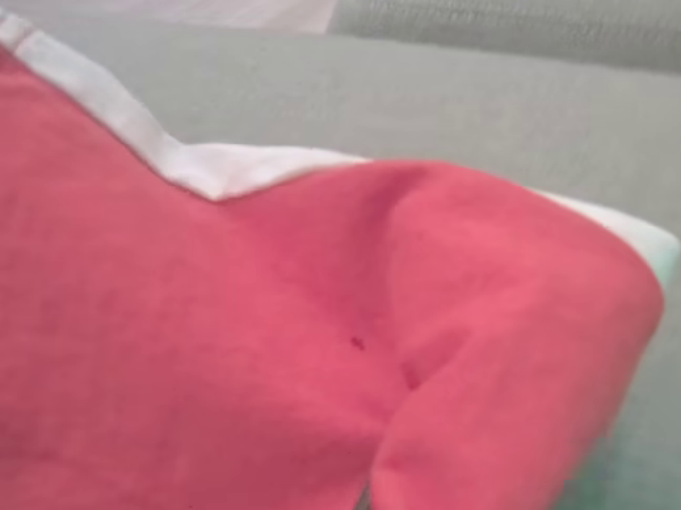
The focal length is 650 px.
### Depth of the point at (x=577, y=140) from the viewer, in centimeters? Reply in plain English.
From where the picture was taken, the point at (x=577, y=140) is about 23.6 cm away.

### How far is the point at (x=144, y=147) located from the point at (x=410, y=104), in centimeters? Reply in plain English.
The estimated distance from the point at (x=410, y=104) to the point at (x=144, y=147) is 15.2 cm.

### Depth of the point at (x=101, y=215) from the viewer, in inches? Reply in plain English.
The camera sees the point at (x=101, y=215) at a depth of 5.2 in.

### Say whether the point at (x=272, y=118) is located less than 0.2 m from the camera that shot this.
no

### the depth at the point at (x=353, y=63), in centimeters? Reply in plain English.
Seen from the camera, the point at (x=353, y=63) lies at a depth of 32.9 cm.

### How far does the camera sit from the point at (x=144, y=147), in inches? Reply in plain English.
From the lens, the point at (x=144, y=147) is about 5.9 in away.

